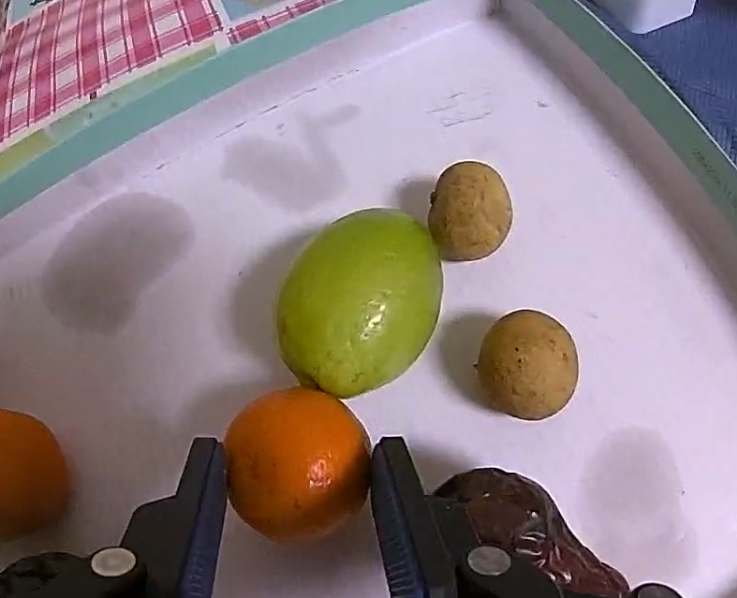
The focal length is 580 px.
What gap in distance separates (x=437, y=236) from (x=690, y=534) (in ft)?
0.361

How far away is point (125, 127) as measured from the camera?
180mm

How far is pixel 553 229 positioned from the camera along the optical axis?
0.550 ft

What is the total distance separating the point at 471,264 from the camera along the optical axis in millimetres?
167

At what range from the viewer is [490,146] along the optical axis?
0.598 feet

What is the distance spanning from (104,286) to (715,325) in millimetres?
196

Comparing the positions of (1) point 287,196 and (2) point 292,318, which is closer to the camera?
(2) point 292,318

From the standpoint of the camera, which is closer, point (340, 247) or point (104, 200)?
point (340, 247)

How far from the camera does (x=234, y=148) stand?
19.4cm

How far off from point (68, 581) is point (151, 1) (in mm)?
263

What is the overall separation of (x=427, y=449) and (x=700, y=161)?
0.384ft

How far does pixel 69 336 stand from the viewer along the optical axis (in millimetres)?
173

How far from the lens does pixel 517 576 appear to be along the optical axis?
0.074m

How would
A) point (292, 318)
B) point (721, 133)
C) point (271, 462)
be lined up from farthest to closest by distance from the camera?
point (721, 133) → point (292, 318) → point (271, 462)

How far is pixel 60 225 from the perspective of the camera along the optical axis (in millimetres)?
192

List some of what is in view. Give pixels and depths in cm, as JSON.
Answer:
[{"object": "green fruit", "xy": [359, 301], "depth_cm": 12.8}]

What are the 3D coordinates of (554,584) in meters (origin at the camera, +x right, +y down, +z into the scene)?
(0.028, 0.040, 0.072)

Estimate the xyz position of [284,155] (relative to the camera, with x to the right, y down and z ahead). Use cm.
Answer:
(-2.8, -4.9, 19.0)
